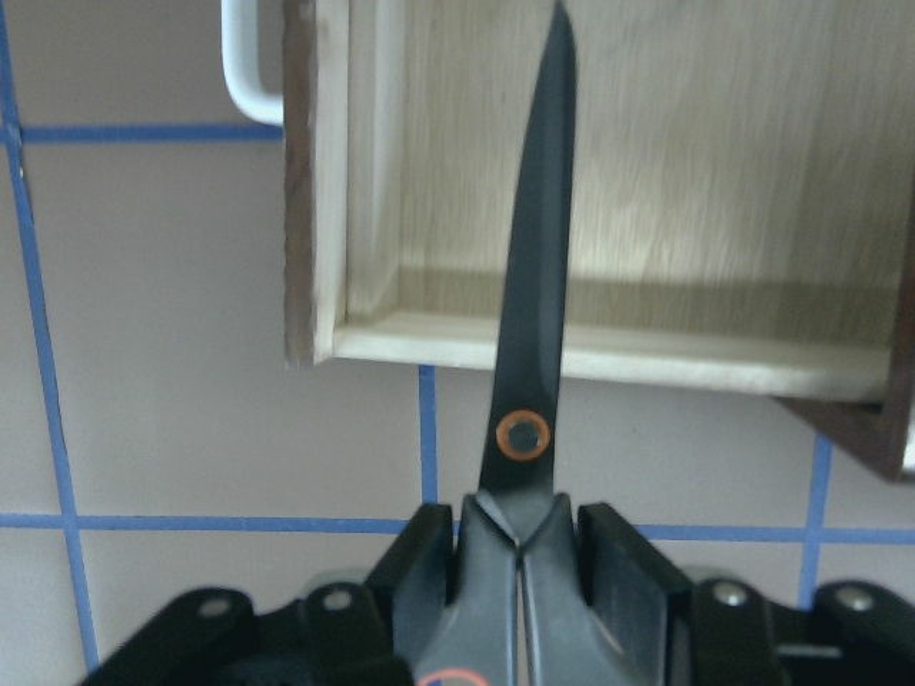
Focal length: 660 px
Operator: Locate the white bar handle first; is the blade on its left or right side in the image?
Robot: right
Operator: With the camera as the reference point, is the blade farther or closer than the white bar handle?
Robot: closer
Operator: Starting at the white bar handle in the picture, would you move down or up to reach the blade?
Robot: down
